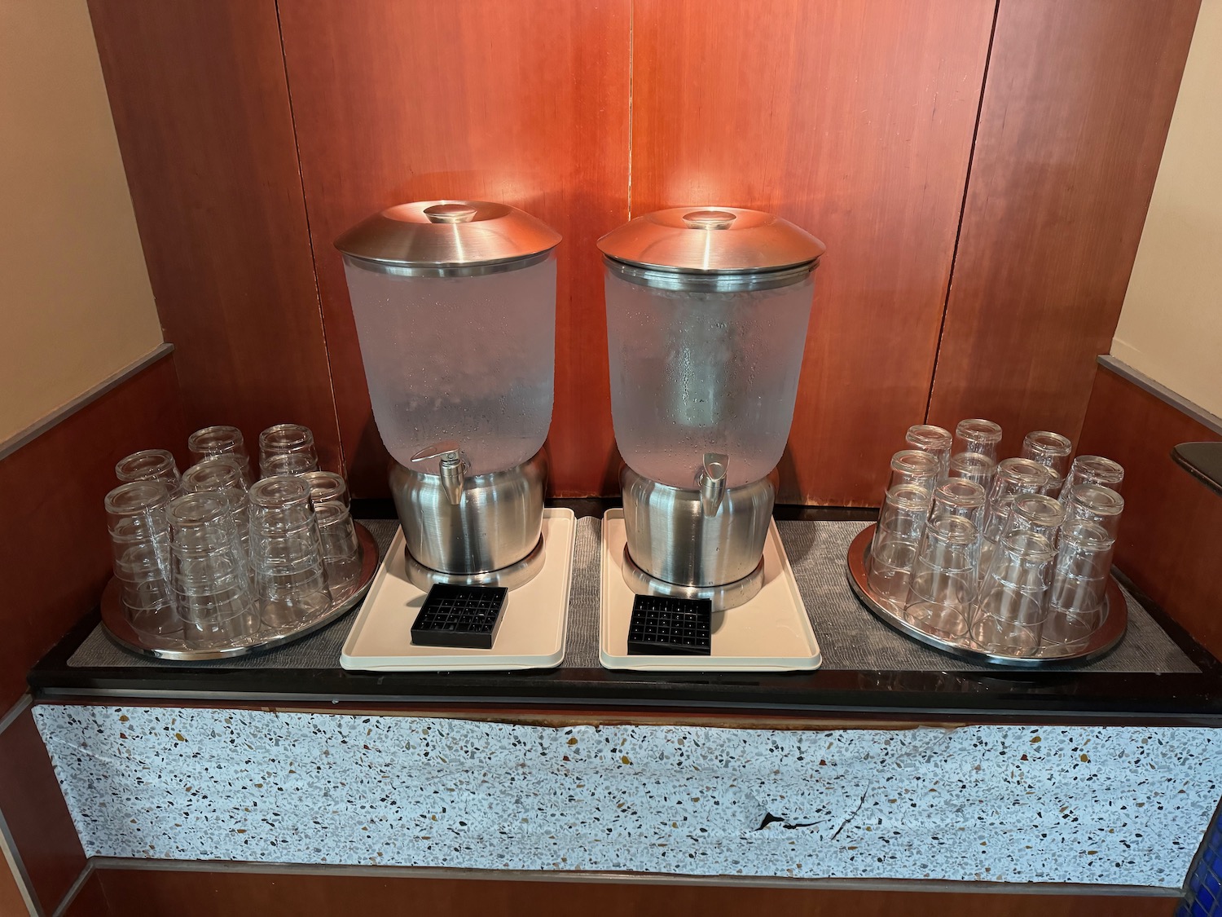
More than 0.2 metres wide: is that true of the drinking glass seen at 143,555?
No
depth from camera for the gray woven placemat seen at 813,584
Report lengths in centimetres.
About 141.6 centimetres from the camera.
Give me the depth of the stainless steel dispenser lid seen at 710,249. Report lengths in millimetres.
Close to 1186 millimetres.
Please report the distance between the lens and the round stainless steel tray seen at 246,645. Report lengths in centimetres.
The depth is 127.4 centimetres.
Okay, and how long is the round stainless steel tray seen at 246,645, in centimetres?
Roughly 32.5 centimetres at its longest.
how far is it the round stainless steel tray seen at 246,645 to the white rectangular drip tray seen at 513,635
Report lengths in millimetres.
roughly 330 millimetres
